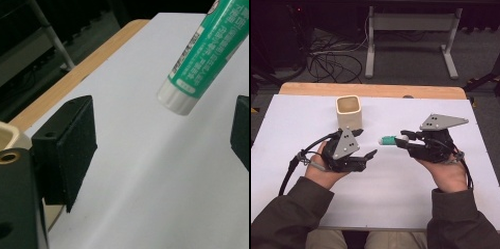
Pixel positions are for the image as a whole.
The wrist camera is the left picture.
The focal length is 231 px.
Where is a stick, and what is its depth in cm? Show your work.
Pixel: (210, 49)
Opposite edges: (193, 36), (227, 62)
Apparent span = √((227 − 193)² + (62 − 36)²) = 43 px
True span ≈ 2.3 cm
Distance = focal length × true span ÷ apparent span = 231 × 2.3 ÷ 43 = 12.4 cm
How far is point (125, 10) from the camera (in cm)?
140.8
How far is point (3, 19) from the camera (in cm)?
176.3
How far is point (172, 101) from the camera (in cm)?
14.0
